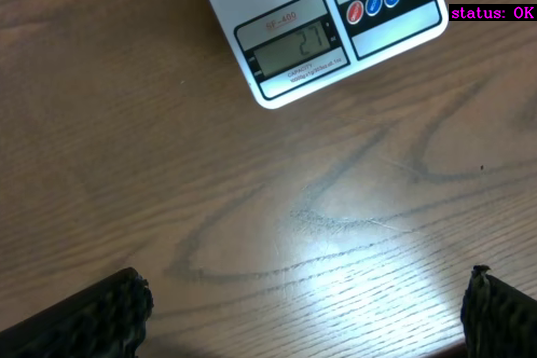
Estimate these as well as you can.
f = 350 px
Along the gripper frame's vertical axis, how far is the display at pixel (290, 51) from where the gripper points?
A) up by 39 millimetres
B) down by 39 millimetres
A) up by 39 millimetres

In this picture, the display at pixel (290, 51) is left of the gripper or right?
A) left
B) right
A) left

